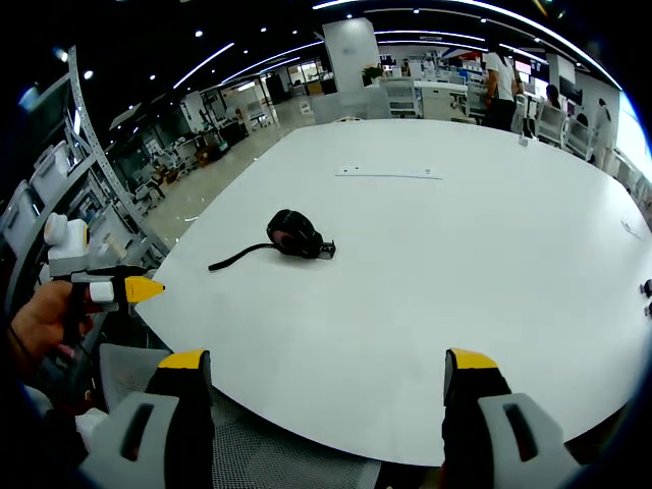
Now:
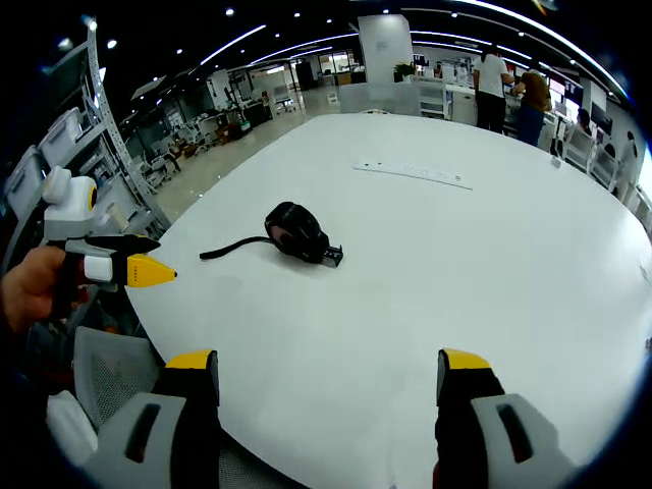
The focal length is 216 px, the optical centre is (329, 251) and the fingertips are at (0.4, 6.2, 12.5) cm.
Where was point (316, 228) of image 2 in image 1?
[310, 228]
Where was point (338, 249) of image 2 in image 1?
[331, 243]
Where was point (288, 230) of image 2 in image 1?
[289, 232]
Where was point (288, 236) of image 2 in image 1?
[289, 237]
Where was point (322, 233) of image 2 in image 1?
[316, 232]
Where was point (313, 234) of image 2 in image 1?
[309, 234]
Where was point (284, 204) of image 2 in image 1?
[282, 211]
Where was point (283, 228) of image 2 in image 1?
[284, 231]
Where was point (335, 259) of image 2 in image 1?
[330, 252]
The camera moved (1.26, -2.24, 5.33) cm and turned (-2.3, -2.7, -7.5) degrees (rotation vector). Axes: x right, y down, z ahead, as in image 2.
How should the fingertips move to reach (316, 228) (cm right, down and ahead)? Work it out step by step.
Same point in image 1: (310, 228)
Lens distortion: small
Without the rotation = (310, 228) rotated by (2.3, 2.7, 7.5) degrees = (324, 218)
Shift in y = 218 − 228 = -10 px
Pixels from centre = 218 − 251 = -33 px
Depth = (focal length × move down − pixels from centre × move ahead) ÷ shift = (216 × (-2.24) − (-33) × 5.33) ÷ (-10) = (-483.84 − (-175.89)) ÷ (-10) = -307.95 ÷ (-10) = 30.8 cm
Right of the camera = (x − centre x) × depth ÷ focal length = (316 − 329) × 30.8 ÷ 216 = -1.9 cm
Down from the camera = (y − centre y) × depth ÷ focal length = (228 − 251) × 30.8 ÷ 216 = -3.3 cm
From the fingertips = (right, down, depth) − fingertips = (-1.9, -3.3, 30.8) − (0.4, 6.2, 12.5) = (-2.3, -9.5, 18.3) cm
Would closing now pinch that exact spot? no
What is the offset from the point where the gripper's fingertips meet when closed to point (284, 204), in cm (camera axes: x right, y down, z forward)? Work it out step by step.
Same point in image 1: (282, 211)
Lens distortion: small
Without the rotation = (282, 211) rotated by (2.3, 2.7, 7.5) degrees = (298, 197)
Shift in x = 298 − 284 = 14 px
Pixels from centre = 298 − 329 = -31 px
Depth = (focal length × move right − pixels from centre × move ahead) ÷ shift = (216 × 1.26 − (-31) × 5.33) ÷ 14 = (272.16 − (-165.23)) ÷ 14 = 437.39 ÷ 14 = 31.2 cm
Right of the camera ≈ -6.7 cm
Down from the camera ≈ -7.1 cm
From the fingertips = (right, down, depth) − fingertips = (-6.7, -7.1, 31.2) − (0.4, 6.2, 12.5) = (-7.1, -13.3, 18.7) cm
Would closing now pinch that exact spot? no
